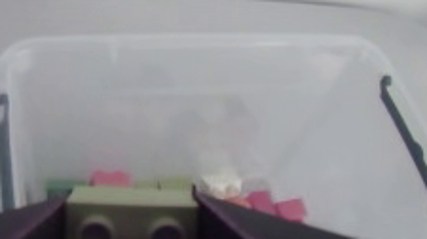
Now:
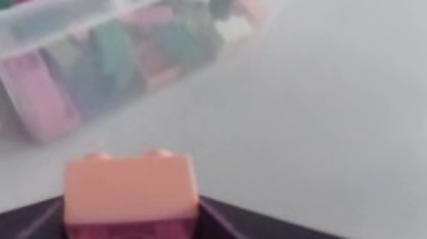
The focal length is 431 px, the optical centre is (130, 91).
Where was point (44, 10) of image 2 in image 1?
out of view
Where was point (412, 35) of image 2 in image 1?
out of view
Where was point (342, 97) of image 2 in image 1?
out of view
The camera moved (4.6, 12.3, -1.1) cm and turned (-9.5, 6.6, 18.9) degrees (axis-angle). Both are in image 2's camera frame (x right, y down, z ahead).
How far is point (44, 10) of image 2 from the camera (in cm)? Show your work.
Match in image 1: out of view, so can't triangulate
Estimated depth ≈ 16.7 cm
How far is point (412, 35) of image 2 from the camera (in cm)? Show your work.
Match in image 1: out of view, so can't triangulate
Estimated depth ≈ 42.8 cm
